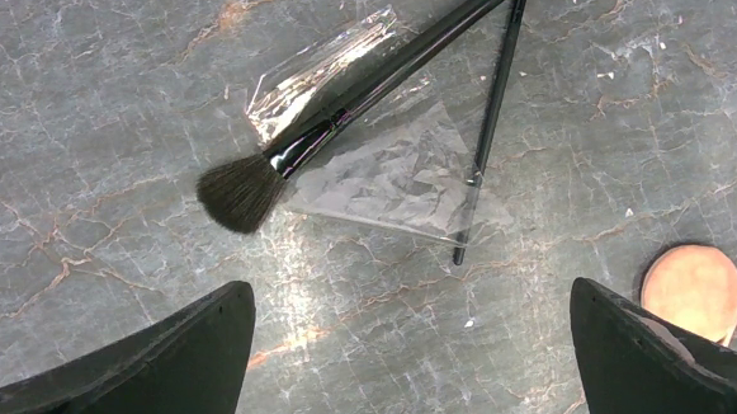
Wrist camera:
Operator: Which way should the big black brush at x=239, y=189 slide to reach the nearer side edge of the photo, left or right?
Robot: Left.
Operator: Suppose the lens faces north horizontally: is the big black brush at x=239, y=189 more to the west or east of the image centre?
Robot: West.
